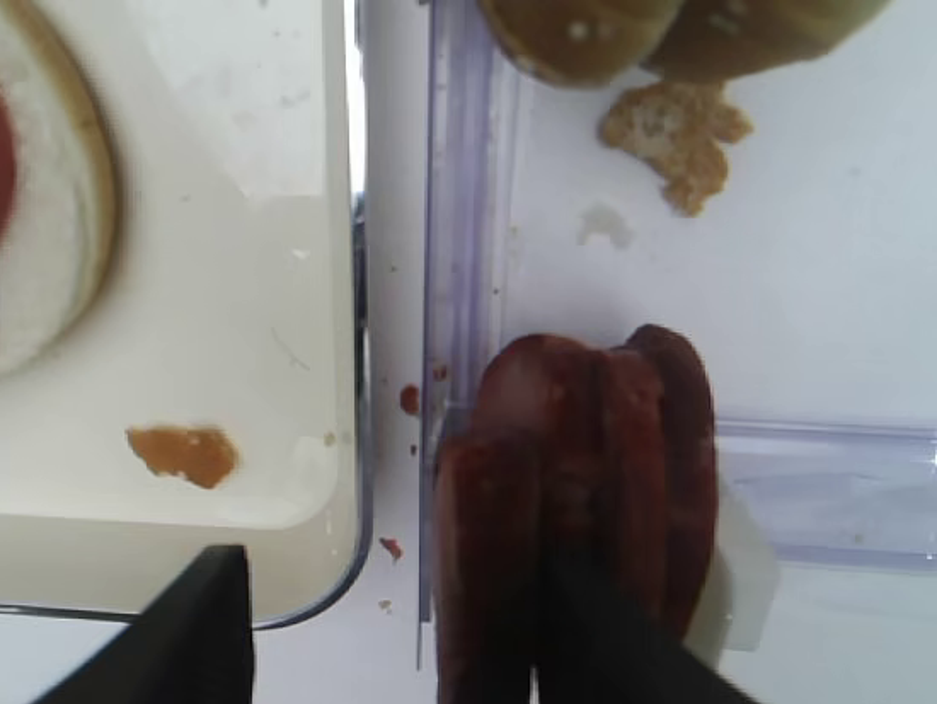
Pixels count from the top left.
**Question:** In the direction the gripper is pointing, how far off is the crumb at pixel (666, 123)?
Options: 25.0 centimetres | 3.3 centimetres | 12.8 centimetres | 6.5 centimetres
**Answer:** 6.5 centimetres

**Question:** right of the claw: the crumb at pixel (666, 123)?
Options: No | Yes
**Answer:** Yes

